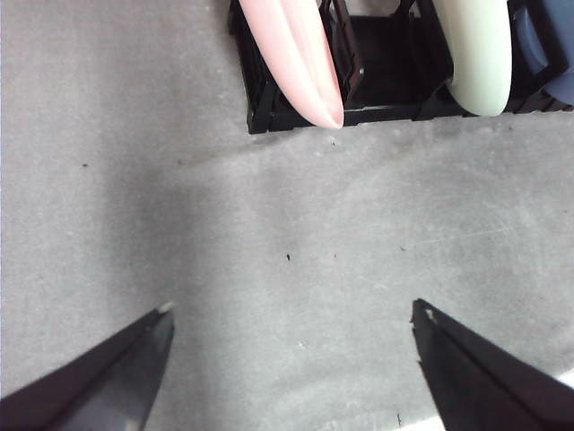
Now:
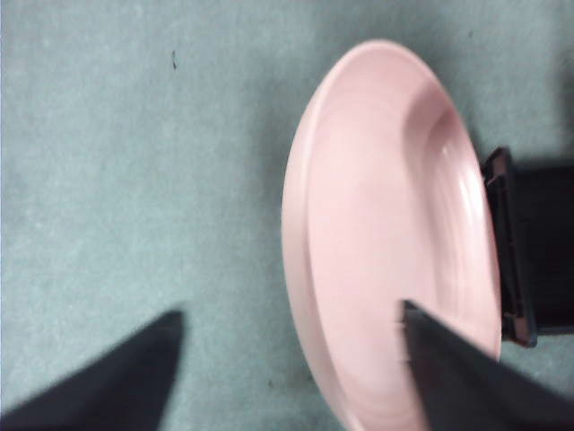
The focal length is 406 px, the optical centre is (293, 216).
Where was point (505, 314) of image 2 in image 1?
[344, 89]
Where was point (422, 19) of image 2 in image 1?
out of view
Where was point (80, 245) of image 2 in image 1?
out of view
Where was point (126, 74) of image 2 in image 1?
out of view
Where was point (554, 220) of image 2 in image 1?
[365, 49]
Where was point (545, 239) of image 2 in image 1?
[362, 60]
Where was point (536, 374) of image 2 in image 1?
[365, 148]
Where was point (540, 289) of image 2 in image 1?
[362, 89]
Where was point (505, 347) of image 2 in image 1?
[346, 132]
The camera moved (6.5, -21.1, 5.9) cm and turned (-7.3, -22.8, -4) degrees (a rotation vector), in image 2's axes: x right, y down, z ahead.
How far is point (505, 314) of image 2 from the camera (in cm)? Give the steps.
In image 1: (344, 89)
Lens distortion: small
Without the rotation = (344, 89) rotated by (7.3, 22.8, 4) degrees = (549, 15)
Shift in y = 15 - 314 = -299 px
Pixels from centre = 15 - 216 = -201 px
Depth = (focal length * move down - pixels from centre * move ahead) / shift = (406 * (-21.1) - (-201) * 5.9) / (-299) = (-8566.6 - (-1185.9)) / (-299) = -7380.7 / (-299) = 24.7 cm
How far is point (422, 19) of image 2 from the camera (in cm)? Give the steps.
In image 1: out of view, so can't triangulate
Depth: about 31.7 cm
